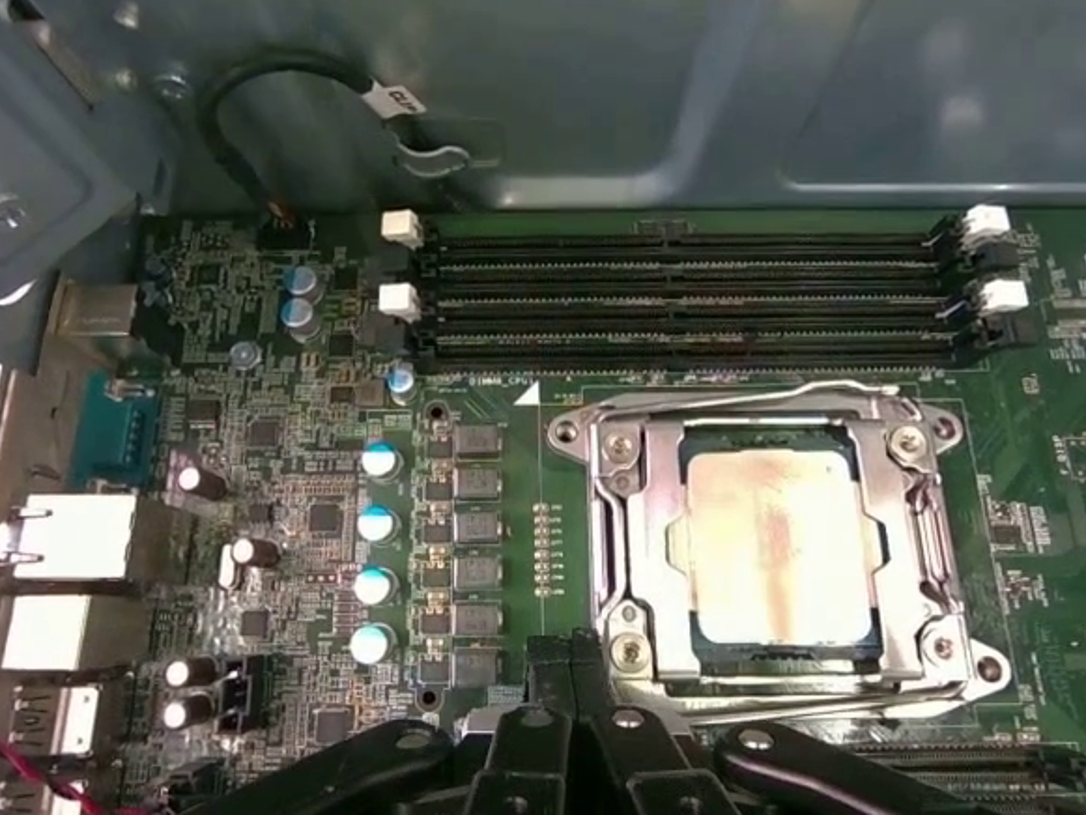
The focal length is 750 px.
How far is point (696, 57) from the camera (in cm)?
15.4
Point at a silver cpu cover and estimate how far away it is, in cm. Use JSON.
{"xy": [774, 557], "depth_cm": 16.6}
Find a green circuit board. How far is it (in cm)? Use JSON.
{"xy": [1036, 477], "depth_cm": 18.0}
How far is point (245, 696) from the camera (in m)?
0.159
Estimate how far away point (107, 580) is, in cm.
14.9
